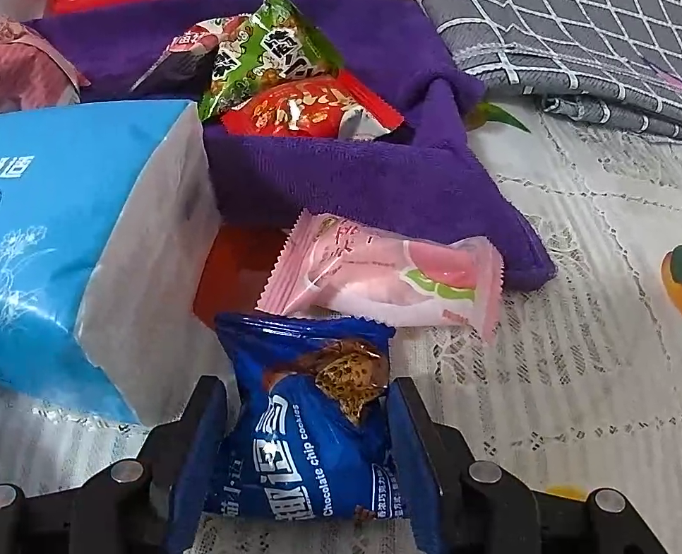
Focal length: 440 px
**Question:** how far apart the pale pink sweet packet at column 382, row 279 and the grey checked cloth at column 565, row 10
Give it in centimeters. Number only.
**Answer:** 31.6

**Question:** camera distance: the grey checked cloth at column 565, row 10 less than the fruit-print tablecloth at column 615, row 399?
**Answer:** No

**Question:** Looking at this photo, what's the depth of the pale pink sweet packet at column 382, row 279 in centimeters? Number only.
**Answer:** 12.2

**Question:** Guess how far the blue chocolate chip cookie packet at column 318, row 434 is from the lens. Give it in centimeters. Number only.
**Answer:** 9.8

